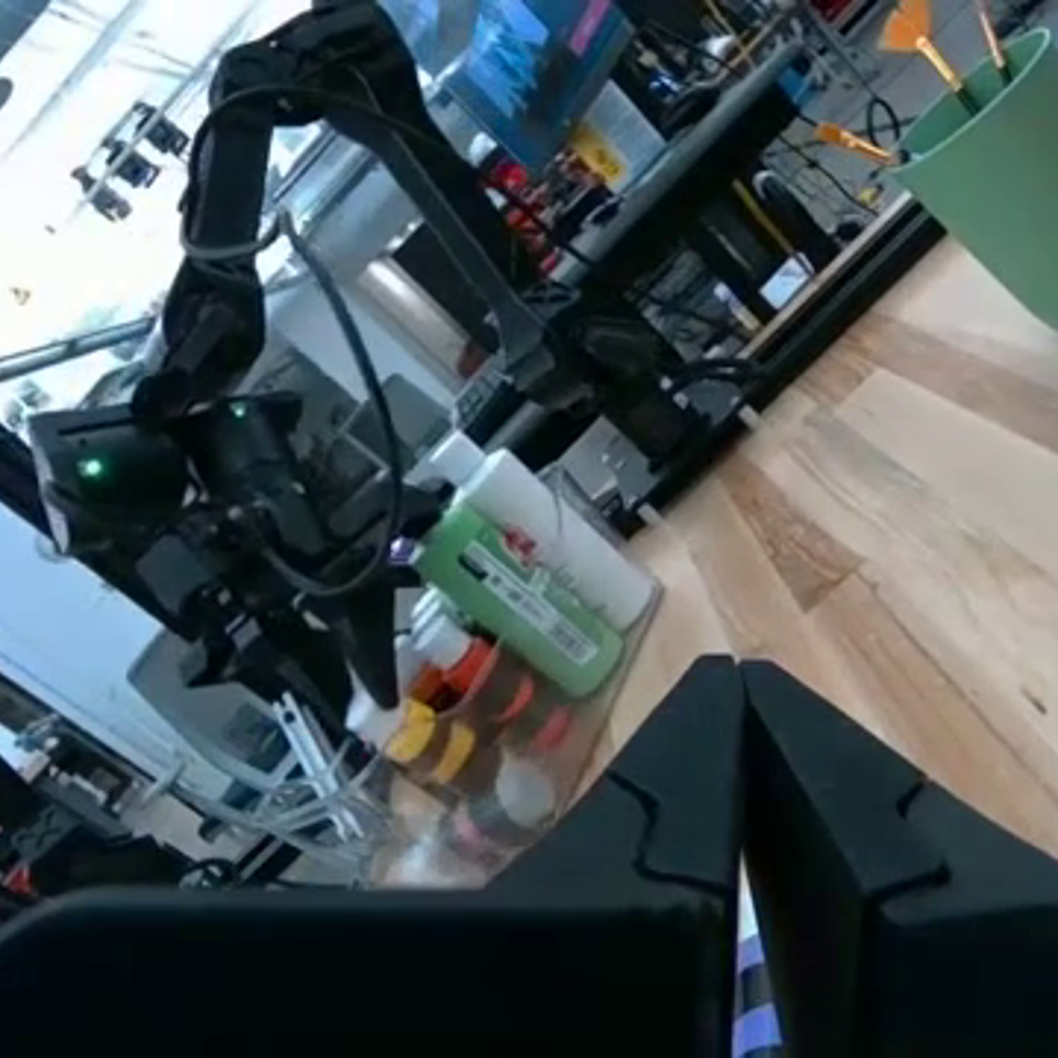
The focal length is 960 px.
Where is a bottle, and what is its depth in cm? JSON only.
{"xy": [504, 489], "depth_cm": 58.7}
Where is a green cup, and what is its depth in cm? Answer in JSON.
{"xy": [1012, 171], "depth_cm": 40.7}
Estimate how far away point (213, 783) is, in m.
3.374
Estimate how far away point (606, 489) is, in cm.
83.2
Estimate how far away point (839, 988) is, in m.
0.067
